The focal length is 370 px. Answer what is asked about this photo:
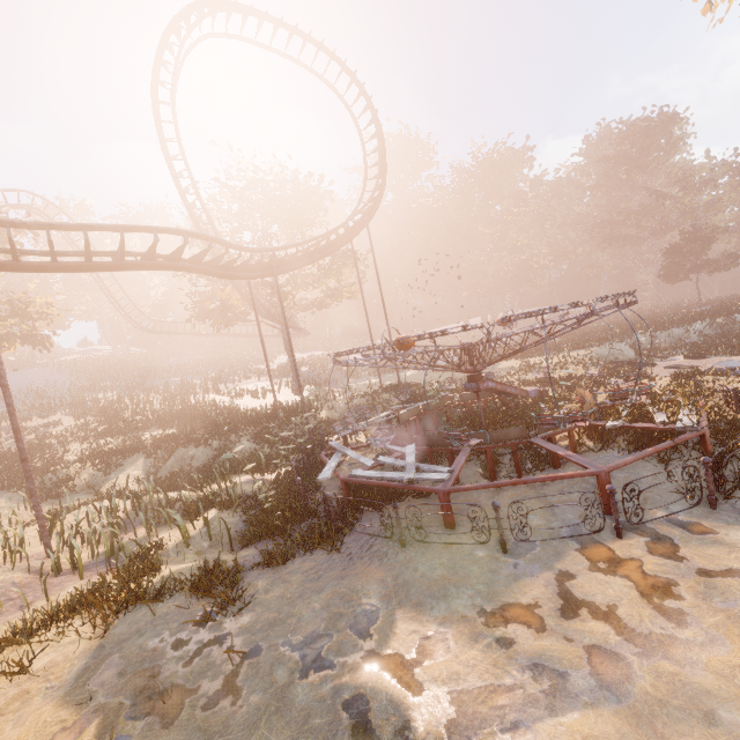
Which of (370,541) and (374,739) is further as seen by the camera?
(370,541)

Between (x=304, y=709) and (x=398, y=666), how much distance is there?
4.09ft

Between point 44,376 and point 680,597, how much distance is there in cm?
5806

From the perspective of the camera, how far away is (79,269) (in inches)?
473

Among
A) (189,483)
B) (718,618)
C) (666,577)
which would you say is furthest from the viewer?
(189,483)

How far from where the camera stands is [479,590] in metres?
6.00

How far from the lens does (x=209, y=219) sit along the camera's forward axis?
22953mm

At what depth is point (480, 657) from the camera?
4746 millimetres

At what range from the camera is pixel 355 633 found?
5.62 meters

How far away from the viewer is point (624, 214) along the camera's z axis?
168 ft

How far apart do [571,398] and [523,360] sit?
1421 cm

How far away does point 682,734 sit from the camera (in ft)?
11.4

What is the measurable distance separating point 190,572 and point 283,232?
96.4 feet

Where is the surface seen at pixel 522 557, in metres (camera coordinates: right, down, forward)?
(2.71, 3.35, 6.59)

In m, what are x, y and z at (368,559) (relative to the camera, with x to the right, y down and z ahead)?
(-0.04, 3.84, 7.52)

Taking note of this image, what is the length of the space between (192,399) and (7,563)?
81.4ft

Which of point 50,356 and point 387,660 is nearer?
point 387,660

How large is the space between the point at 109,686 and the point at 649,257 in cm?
9094

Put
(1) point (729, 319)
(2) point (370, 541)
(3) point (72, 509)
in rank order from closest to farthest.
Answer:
1. (2) point (370, 541)
2. (3) point (72, 509)
3. (1) point (729, 319)

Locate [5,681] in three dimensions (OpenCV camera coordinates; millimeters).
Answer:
(-6031, 5152, 6117)

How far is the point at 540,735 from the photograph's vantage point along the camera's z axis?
371 cm

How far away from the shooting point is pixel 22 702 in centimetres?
559

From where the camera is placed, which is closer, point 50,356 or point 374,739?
point 374,739
